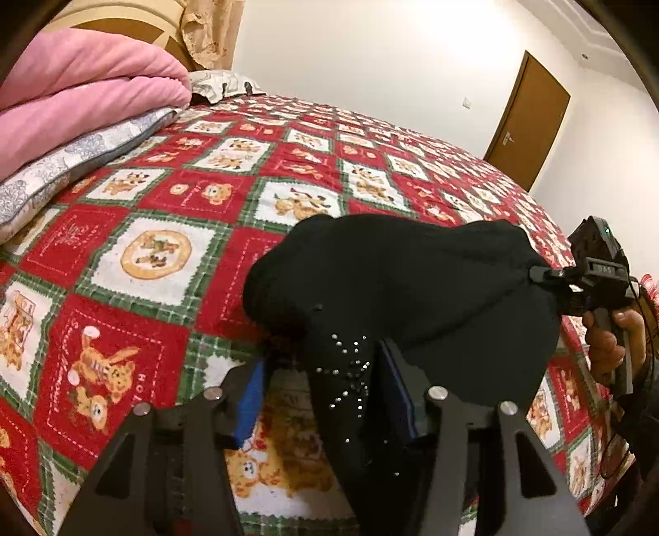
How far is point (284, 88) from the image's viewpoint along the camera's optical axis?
1602 millimetres

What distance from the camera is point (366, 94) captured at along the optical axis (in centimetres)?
166.2

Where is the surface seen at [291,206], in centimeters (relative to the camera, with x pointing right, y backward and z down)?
(-2.7, -21.8, -6.7)

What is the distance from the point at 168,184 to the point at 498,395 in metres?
0.310

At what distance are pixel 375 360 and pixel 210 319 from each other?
0.086 metres

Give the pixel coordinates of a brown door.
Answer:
(526,120)

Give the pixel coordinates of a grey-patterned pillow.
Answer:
(54, 173)

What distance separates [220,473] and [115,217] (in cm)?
21.3

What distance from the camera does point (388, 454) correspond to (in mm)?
76

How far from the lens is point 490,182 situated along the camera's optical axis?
2.439ft

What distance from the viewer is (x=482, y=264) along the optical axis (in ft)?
0.520

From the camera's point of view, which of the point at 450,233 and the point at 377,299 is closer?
the point at 377,299

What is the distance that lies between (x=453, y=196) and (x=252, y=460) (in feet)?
1.621

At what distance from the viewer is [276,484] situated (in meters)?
0.082

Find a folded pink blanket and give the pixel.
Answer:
(82, 95)

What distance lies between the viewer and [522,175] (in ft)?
6.632

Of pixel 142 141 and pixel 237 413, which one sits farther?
pixel 142 141

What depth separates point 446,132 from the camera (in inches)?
73.94

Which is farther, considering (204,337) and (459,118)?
(459,118)

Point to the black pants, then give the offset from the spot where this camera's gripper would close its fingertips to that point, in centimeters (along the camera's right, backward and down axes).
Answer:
[412, 288], offset (4.6, 0.8, -3.1)

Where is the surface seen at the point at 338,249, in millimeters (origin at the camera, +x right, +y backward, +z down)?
(8, -119, -15)
